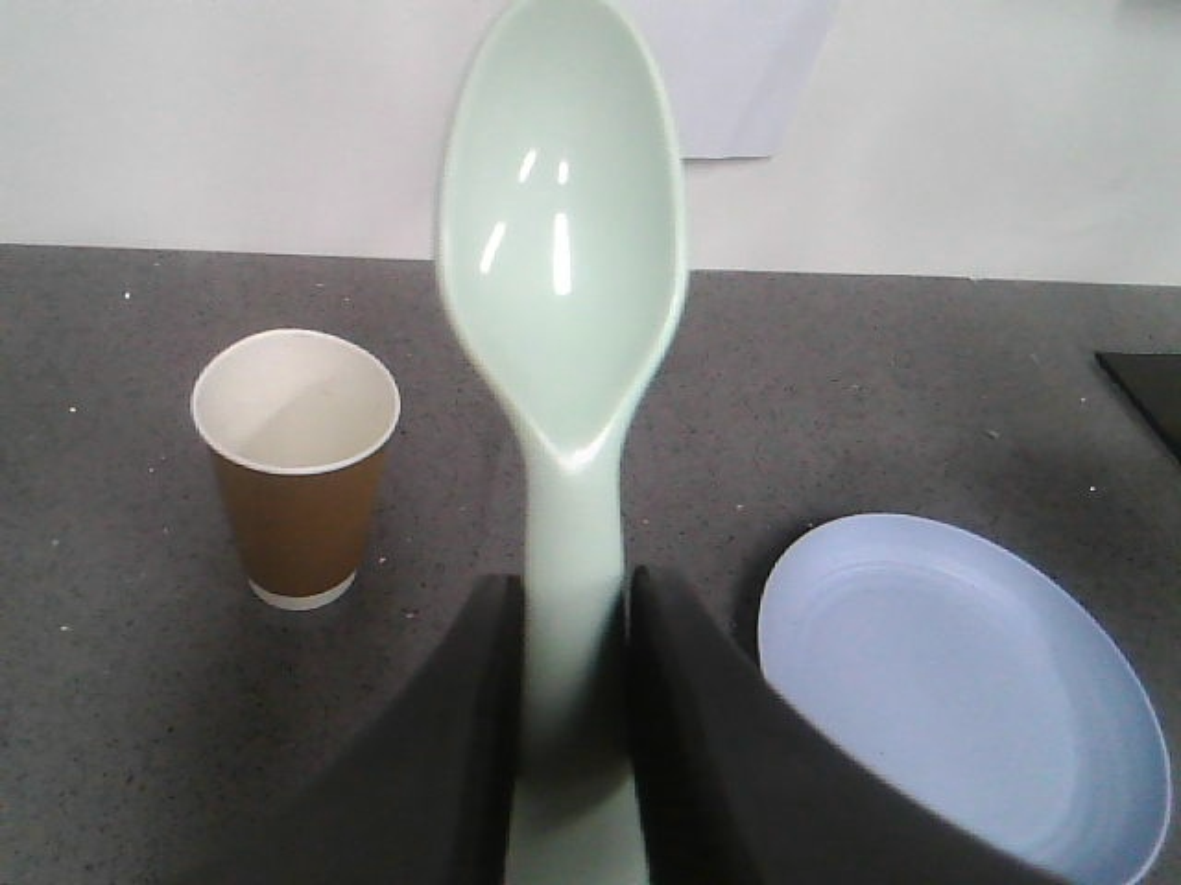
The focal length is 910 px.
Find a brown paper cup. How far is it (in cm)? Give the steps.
Location: (298, 410)
Endpoints: (270, 330), (353, 576)
Span in pixels = sqrt((353 - 270)**2 + (576 - 330)**2) = 260 px
Physical span ~ 13.5 cm
Depth = focal length * physical span / span in pixels = 910 * 13.5 / 260 = 47.2 cm
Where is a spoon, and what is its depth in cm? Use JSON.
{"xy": [560, 201], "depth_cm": 14.2}
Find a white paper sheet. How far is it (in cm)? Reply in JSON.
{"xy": [735, 59], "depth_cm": 61.7}
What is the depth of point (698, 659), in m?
0.092
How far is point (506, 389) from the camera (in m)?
0.124
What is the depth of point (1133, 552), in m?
0.625
